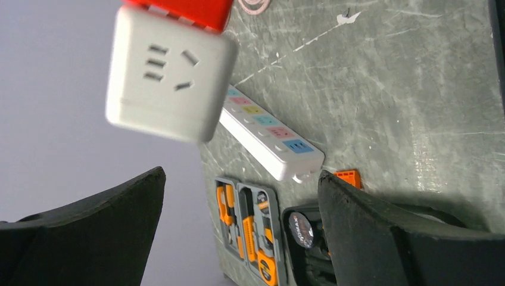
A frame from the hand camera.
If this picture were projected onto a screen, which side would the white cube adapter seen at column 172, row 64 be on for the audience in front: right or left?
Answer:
left
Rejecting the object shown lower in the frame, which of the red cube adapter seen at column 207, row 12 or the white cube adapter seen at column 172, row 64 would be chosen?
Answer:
the red cube adapter
